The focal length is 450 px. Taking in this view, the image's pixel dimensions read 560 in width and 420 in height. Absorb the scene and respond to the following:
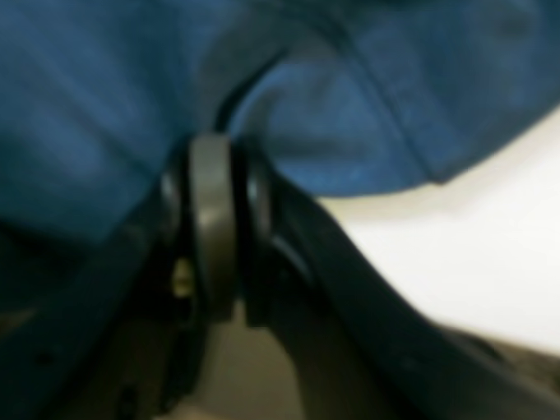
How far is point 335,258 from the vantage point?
0.078 m

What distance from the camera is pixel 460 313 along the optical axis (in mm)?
114

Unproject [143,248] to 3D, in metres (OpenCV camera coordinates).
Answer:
(-0.025, 0.007, 0.079)

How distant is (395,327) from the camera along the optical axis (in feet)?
0.211

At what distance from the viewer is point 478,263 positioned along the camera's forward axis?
112mm

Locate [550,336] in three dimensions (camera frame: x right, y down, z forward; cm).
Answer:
(6.3, 3.0, 11.4)

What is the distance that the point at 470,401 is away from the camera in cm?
5.3

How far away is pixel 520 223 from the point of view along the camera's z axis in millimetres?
111

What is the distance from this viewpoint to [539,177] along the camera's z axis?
0.110m

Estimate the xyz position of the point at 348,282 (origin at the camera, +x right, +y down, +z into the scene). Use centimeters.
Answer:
(1.0, 1.1, 7.3)

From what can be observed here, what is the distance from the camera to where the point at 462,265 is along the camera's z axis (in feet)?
0.370

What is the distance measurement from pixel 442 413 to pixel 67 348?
0.046 metres

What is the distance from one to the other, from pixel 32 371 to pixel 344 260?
0.163 ft

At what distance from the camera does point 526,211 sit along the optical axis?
0.362 ft
